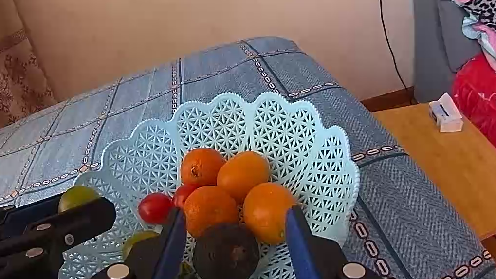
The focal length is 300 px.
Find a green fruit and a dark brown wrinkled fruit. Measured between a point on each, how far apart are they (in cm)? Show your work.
Green fruit: at (77, 195), depth ≈ 14.7 cm
Dark brown wrinkled fruit: at (226, 257), depth ≈ 16.2 cm
Gap across the image ≈ 9.0 cm
Depth gap = 16.2 - 14.7 = 1.5 cm
Total distance = √(gap across the image² + depth gap²) = √(9.0² + 1.5²) = 9.1 cm
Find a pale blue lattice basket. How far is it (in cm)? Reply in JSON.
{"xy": [309, 158], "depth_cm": 21.3}
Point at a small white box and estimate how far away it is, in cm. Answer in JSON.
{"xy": [447, 116], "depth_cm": 81.4}
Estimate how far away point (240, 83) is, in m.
0.386
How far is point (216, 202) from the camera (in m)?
0.193
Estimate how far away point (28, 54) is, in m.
0.969
